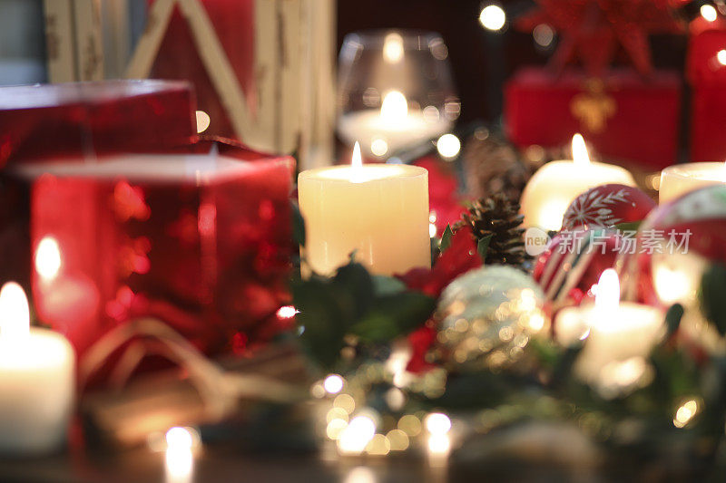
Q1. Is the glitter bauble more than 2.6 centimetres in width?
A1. yes

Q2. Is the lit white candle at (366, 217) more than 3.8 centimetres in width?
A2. yes

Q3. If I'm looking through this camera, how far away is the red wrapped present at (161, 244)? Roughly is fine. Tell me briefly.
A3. Roughly 63 centimetres.

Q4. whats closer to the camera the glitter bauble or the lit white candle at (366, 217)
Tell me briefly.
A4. The glitter bauble is closest.

